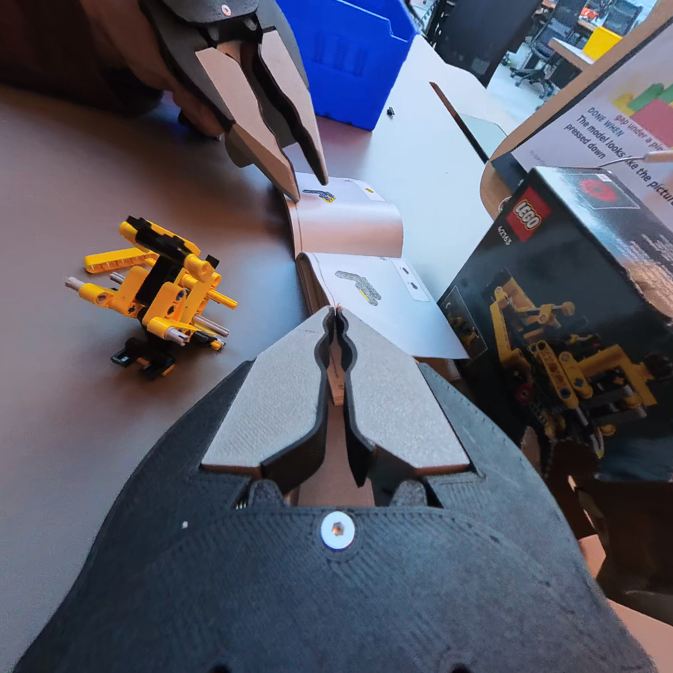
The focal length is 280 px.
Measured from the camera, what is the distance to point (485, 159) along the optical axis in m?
0.445

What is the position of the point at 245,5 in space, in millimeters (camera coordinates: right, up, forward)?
(-60, 219, 187)

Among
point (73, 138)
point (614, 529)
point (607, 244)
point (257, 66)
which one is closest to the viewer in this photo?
point (607, 244)

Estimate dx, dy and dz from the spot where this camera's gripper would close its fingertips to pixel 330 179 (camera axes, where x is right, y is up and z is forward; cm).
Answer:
(-0.6, 14.3, 13.0)

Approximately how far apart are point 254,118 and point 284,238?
8.2 cm

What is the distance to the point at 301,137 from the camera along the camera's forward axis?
225 mm

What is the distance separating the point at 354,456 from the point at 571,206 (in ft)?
0.462

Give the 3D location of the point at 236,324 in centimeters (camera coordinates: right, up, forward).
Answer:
(-6.6, 0.8, 18.6)

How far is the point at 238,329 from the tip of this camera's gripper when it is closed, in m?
0.072

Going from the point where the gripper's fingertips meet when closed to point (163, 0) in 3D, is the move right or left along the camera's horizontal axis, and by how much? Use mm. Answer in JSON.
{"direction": "left", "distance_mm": 99}

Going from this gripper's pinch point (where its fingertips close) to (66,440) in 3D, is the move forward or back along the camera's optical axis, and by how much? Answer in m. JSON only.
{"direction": "back", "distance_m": 0.021}

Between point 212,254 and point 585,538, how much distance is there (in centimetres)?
31.0

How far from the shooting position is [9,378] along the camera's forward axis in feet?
0.454

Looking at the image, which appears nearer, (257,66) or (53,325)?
(53,325)

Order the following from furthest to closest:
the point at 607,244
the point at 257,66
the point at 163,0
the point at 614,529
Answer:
the point at 257,66 → the point at 163,0 → the point at 614,529 → the point at 607,244

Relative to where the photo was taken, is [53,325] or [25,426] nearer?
[25,426]

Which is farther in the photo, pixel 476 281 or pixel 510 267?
pixel 476 281

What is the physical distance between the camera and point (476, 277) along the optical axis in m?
0.185

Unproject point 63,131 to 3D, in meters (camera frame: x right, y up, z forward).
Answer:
(-0.223, 0.167, 0.231)

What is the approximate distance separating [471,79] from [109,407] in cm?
92.7

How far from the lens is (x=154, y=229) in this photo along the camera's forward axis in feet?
0.403

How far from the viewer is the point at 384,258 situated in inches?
9.45

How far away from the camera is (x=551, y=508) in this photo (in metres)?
0.057

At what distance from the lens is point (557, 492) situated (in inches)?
6.27

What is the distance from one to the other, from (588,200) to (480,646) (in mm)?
166

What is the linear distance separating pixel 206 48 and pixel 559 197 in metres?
0.225

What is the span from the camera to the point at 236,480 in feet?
0.202
